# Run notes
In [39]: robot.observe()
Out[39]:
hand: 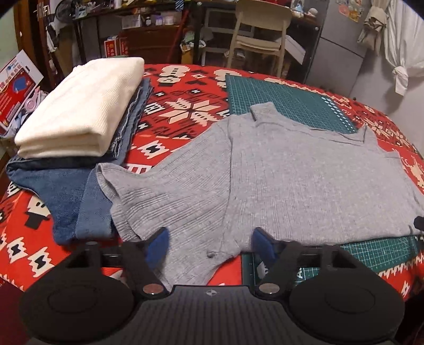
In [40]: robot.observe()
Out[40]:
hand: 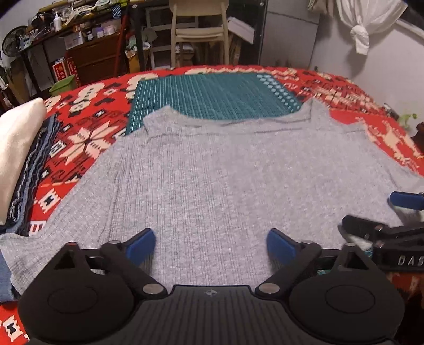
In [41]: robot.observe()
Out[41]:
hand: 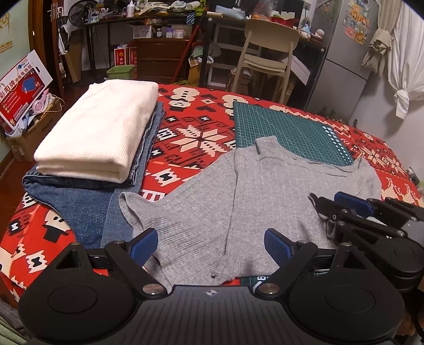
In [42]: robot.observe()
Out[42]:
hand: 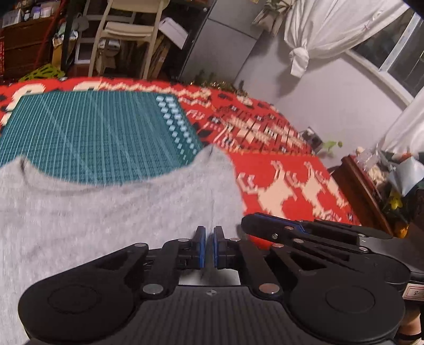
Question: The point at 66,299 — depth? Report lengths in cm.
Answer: 4.2

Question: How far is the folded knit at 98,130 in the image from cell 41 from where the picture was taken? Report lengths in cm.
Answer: 20.5

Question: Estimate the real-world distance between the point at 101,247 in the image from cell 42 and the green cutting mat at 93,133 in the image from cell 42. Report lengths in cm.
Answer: 15.5

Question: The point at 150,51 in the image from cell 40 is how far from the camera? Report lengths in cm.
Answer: 140.8

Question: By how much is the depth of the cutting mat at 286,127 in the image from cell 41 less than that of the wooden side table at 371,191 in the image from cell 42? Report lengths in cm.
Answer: 17.5

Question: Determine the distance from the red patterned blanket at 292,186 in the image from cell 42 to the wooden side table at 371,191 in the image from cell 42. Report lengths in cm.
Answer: 56.2

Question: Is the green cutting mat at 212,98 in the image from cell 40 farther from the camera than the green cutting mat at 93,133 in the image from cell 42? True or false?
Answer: True

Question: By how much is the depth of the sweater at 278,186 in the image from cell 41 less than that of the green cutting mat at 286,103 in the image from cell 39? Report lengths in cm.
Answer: 8.1

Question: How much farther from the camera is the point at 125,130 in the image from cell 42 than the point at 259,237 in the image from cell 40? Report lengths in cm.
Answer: 7.8

